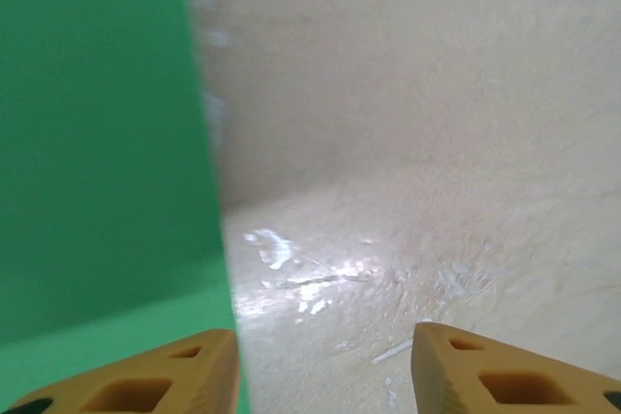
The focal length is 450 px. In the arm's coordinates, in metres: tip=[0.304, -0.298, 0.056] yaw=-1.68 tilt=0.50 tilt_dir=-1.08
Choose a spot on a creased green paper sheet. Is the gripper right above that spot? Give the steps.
Creased green paper sheet: pixel (91, 265)
Spot straight below the gripper: (264, 276)
Error right in the image ≈ -0.044 m
Error up in the image ≈ 0.010 m
Image right, in the arm's axes = (cos(yaw), sin(yaw)) = (cos(-1.68), sin(-1.68)) = (-0.109, -0.994)
Image up, in the arm's axes = (-sin(yaw), cos(yaw)) = (0.994, -0.109)
Move = error right × image right + error up × image up = -0.044 × (-0.109, -0.994) + 0.010 × (0.994, -0.109) = (0.015, 0.043) m
Goal = tip + move = (0.304, -0.298) + (0.015, 0.043) = (0.319, -0.255) m
Distance to move = √(0.015² + 0.043²) = 0.046 m
Lined up (within 0.02 m)? 0.046 ≥ 0.02, so no
